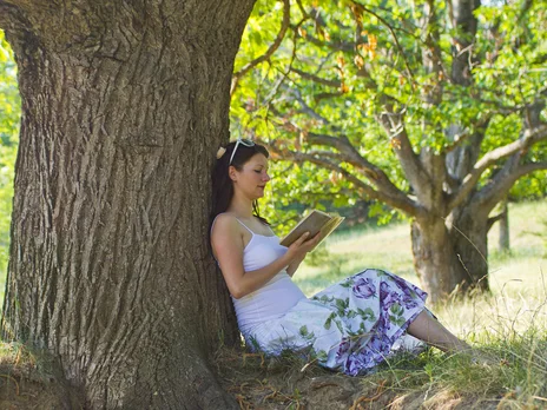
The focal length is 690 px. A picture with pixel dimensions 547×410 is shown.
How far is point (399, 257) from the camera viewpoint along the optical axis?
990 inches

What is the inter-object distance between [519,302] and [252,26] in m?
3.82

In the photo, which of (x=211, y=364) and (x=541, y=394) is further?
(x=211, y=364)

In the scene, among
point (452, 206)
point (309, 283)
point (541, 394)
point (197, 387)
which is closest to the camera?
point (541, 394)

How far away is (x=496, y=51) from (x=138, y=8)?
6204 millimetres

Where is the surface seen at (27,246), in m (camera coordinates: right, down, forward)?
(-1.35, 0.23, 3.83)

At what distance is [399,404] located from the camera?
3.43m

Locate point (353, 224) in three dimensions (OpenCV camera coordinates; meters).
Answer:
(4.14, 1.01, 36.04)

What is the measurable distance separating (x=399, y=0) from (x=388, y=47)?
3.50m

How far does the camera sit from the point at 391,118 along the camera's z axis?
999 cm

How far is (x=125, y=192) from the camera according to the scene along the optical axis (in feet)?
12.4

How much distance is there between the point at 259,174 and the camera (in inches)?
173

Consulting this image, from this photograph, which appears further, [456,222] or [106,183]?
[456,222]

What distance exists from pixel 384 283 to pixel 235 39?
175 centimetres

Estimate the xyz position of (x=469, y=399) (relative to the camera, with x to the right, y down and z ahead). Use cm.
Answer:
(92, 91, 323)

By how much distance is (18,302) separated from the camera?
384 centimetres

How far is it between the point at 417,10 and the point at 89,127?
835 cm

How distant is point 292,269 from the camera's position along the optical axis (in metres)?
4.62

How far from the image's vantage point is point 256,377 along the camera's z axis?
396 cm

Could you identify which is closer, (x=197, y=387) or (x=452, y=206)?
(x=197, y=387)

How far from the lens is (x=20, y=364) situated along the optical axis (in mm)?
3526

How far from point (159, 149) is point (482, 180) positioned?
37.9 ft

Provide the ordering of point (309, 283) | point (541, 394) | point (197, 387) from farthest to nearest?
point (309, 283) → point (197, 387) → point (541, 394)
